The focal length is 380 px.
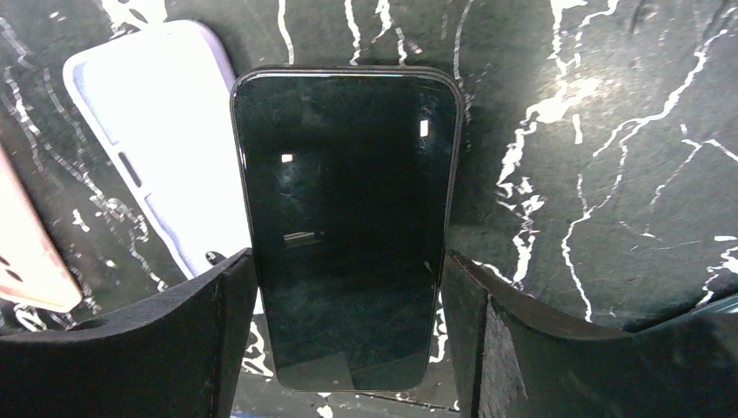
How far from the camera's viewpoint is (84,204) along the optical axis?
22.4 centimetres

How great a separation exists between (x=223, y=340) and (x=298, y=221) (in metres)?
0.045

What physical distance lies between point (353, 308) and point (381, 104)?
0.080 meters

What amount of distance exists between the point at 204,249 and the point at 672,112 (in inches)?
8.74

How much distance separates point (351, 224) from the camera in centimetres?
13.4

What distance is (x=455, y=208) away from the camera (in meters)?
0.165

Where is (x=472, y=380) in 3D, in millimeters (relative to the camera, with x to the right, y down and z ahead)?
(29, 47, 106)

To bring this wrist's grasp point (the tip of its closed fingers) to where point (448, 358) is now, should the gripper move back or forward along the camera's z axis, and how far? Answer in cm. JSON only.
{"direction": "forward", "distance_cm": 7.2}

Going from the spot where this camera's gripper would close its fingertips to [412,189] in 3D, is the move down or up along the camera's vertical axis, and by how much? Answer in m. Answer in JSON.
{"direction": "up", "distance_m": 0.026}

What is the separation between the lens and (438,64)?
0.135 meters

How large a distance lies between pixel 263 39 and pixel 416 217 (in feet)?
0.297

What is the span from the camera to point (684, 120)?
0.413 ft

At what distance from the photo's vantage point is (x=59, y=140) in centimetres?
20.1

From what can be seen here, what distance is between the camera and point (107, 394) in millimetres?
61

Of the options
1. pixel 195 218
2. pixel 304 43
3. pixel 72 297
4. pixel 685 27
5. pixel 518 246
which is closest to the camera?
pixel 685 27

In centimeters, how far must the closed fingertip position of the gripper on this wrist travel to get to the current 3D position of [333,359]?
4.8

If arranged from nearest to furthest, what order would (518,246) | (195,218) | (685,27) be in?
(685,27) < (518,246) < (195,218)

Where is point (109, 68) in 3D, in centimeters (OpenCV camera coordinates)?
(-11.3, -6.3, 16.2)

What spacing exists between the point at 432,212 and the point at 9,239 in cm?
30.3

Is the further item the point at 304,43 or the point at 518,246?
the point at 518,246

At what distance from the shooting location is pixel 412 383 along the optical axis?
17.0 cm

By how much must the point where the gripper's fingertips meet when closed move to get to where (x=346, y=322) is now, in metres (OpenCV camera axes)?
(-0.001, 0.027, 0.004)

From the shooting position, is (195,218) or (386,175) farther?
(195,218)

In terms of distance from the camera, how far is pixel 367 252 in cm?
13.9

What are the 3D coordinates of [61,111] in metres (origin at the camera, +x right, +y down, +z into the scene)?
(-0.157, -0.051, 0.190)

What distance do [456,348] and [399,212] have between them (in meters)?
0.049
